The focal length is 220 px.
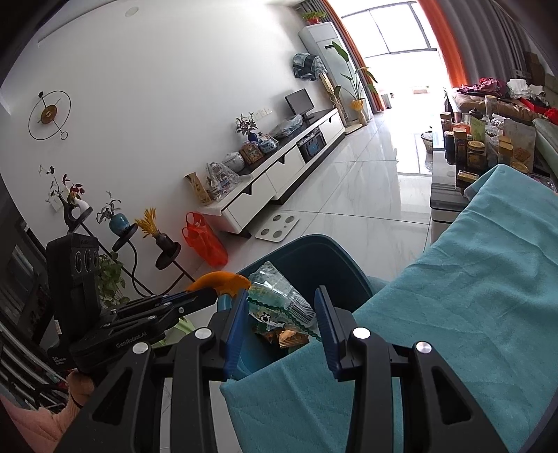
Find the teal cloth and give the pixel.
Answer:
(470, 278)

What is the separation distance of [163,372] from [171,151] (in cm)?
186.3

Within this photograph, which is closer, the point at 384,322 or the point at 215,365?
the point at 215,365

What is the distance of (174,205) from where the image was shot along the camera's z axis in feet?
5.28

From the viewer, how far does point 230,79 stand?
1700 millimetres

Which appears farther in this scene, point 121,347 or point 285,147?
point 285,147

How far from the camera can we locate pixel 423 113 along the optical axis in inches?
84.14

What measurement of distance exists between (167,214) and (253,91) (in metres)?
1.59

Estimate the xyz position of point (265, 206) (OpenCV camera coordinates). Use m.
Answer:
(-0.151, -0.321, 2.002)

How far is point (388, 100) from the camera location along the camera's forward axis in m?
2.72

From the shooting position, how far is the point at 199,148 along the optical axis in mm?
1671

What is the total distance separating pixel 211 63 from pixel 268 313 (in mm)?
2389

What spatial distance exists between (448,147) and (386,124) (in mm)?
2040

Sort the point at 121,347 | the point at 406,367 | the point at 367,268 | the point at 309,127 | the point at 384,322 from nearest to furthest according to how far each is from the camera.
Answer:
the point at 406,367, the point at 121,347, the point at 384,322, the point at 367,268, the point at 309,127

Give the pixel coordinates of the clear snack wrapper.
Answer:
(279,296)

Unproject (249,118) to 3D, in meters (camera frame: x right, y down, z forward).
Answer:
(-0.319, -1.231, 1.893)

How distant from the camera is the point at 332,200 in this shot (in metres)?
1.64

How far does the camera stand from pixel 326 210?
62.26 inches

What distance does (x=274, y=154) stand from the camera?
1789 millimetres
